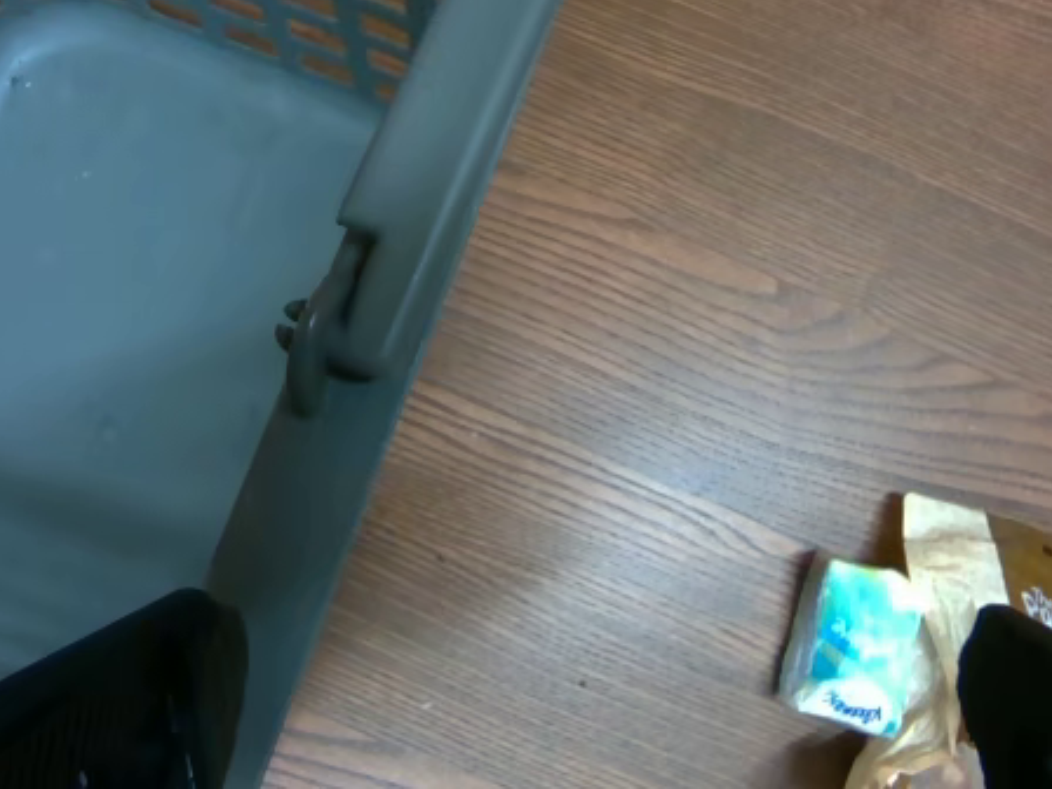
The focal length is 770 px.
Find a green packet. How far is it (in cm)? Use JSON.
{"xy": [851, 651], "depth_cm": 34.9}
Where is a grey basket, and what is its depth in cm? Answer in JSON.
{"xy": [130, 106], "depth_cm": 37.7}
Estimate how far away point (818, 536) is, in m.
0.390
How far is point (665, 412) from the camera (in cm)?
38.9
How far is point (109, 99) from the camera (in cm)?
37.6
